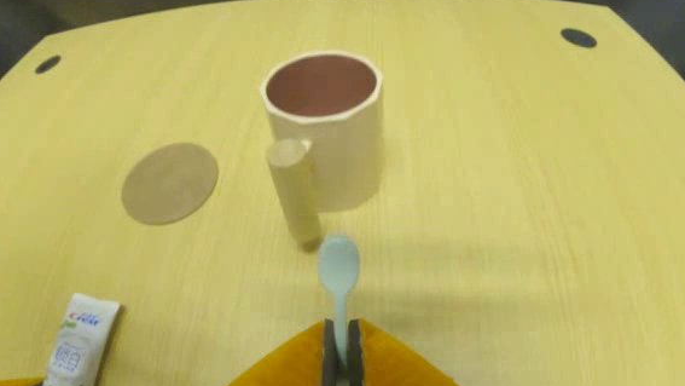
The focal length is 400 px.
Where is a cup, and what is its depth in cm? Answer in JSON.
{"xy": [323, 88], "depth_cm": 27.4}
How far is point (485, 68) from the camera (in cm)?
39.1
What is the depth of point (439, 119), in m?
0.34
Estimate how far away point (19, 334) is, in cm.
22.3
